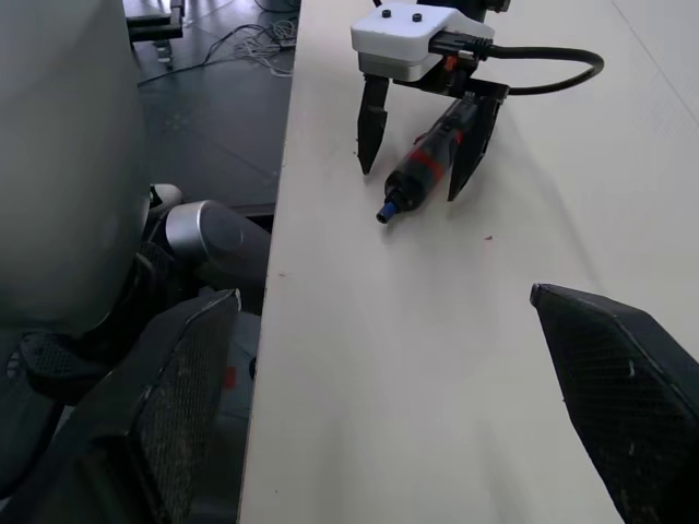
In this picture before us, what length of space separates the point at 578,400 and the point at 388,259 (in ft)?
0.725

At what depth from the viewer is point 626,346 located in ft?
0.226

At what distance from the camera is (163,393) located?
2.51 inches

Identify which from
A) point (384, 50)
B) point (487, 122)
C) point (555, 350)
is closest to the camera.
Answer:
point (555, 350)

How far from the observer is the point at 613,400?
72mm

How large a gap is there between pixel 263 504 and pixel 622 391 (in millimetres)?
195

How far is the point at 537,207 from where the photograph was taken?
0.326 meters

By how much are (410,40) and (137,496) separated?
8.47 inches

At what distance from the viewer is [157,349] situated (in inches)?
2.70

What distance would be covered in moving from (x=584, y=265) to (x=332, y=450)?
21.1cm

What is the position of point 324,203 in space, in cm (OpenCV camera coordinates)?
(-1.6, -4.5, 33.2)

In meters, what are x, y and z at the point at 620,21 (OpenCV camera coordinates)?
(0.318, -0.278, 0.492)

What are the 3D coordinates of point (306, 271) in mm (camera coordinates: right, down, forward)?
(-27, 6, 297)

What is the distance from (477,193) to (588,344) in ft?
0.883

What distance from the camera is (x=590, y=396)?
0.258 ft

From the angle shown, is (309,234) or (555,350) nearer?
(555,350)

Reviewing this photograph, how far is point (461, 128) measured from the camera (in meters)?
0.329

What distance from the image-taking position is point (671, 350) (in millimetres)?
66

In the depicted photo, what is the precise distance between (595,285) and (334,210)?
7.46 inches

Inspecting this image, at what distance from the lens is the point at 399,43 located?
213 millimetres

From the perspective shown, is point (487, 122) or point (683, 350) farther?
point (487, 122)

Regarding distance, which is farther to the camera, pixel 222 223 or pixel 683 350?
pixel 222 223

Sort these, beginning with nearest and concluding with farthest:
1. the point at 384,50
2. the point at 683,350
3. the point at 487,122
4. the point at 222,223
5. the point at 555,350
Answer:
1. the point at 683,350
2. the point at 555,350
3. the point at 384,50
4. the point at 487,122
5. the point at 222,223
